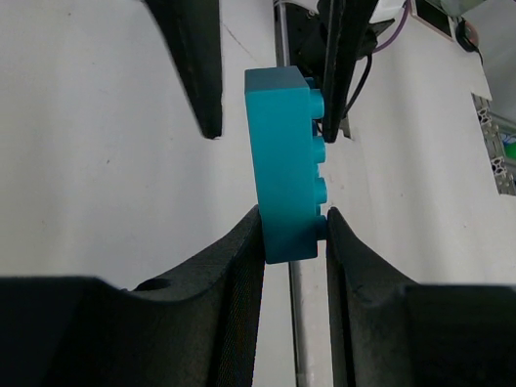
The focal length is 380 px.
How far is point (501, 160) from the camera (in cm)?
80.9
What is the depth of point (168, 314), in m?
0.048
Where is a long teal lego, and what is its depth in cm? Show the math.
Pixel: (283, 107)
Endpoints: (254, 167), (324, 158)
Span in the image = sqrt((324 - 254)**2 + (167 - 158)**2) = 71 px
Actual span ~ 2.3 cm
Distance = focal length * actual span / span in the image = 380 * 2.3 / 71 = 12.3 cm
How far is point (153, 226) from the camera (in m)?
0.366
